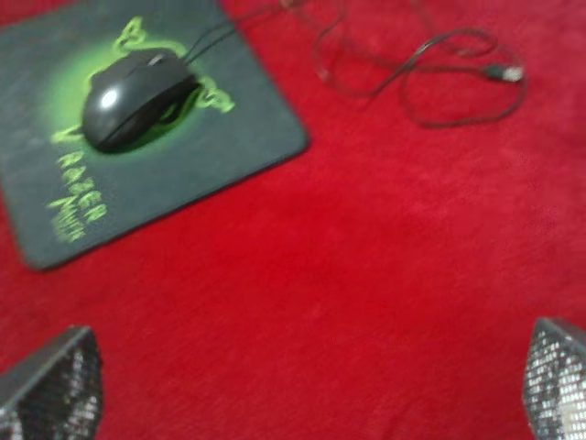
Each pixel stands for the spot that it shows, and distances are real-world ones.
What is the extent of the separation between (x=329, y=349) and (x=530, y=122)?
10.63 inches

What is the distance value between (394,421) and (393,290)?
0.301 ft

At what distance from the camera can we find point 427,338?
390 millimetres

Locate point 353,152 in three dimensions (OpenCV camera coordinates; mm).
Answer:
(53, -61, 470)

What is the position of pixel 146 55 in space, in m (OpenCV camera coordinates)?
(-0.128, -0.148, 0.489)

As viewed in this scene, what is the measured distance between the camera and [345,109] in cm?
49.3

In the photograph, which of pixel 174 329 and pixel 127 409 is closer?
pixel 127 409

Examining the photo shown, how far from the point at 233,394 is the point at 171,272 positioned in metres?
0.104

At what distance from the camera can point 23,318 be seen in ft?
1.321

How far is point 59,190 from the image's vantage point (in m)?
0.453

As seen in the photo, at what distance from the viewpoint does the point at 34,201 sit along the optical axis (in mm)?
449

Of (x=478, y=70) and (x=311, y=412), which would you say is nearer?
(x=311, y=412)

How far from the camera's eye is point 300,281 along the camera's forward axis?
412 millimetres

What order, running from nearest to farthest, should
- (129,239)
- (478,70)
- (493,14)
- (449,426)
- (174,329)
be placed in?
(449,426) < (174,329) < (129,239) < (478,70) < (493,14)

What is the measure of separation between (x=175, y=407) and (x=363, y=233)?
0.611ft

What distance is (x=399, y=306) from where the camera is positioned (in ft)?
1.318

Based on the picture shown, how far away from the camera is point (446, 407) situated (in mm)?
368

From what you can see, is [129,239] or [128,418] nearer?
[128,418]

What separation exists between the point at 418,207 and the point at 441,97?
0.119 m

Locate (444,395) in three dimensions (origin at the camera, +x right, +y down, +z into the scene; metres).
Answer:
(0.102, 0.115, 0.372)

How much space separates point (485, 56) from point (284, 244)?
27.0 cm

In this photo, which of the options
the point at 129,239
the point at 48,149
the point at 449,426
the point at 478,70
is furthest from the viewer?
the point at 478,70

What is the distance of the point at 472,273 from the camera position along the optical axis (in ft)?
1.360
